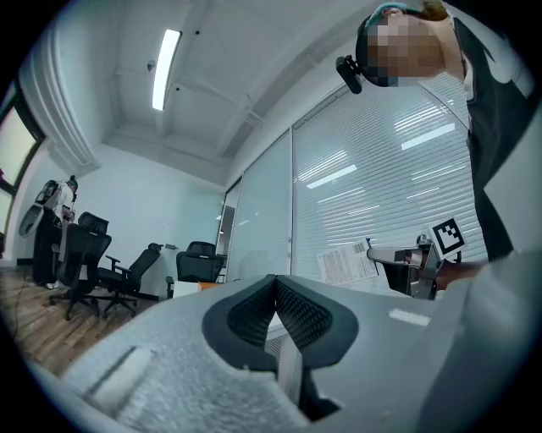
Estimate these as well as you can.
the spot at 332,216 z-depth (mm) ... 663
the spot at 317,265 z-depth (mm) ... 651
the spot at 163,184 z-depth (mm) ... 1989
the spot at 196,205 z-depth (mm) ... 2305
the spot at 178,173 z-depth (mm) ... 2206
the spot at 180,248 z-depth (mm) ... 1959
